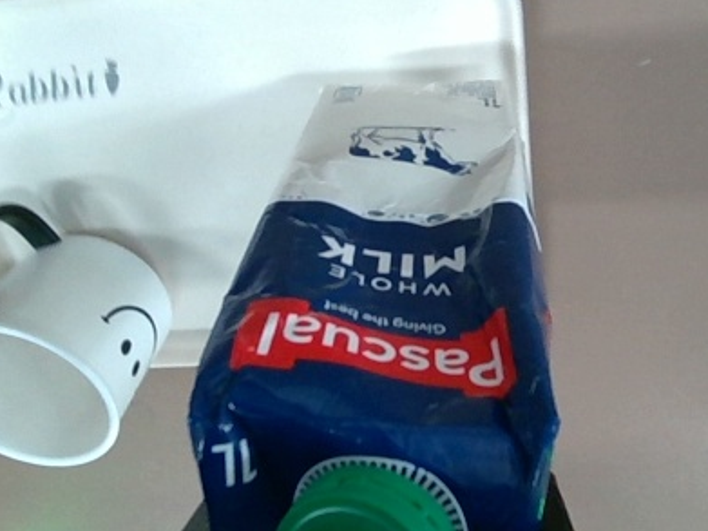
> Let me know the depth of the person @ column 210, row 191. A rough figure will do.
I can't find the person in this picture.
> is there a tall blue milk carton here
yes
> Where along the depth axis is point column 500, row 323, counting from the camera? A rough figure will do.
approx. 5 inches
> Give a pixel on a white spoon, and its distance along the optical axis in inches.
The camera can't see the white spoon from here.
> Which is the far one, the tray @ column 210, row 78 or point column 464, row 383?
the tray @ column 210, row 78
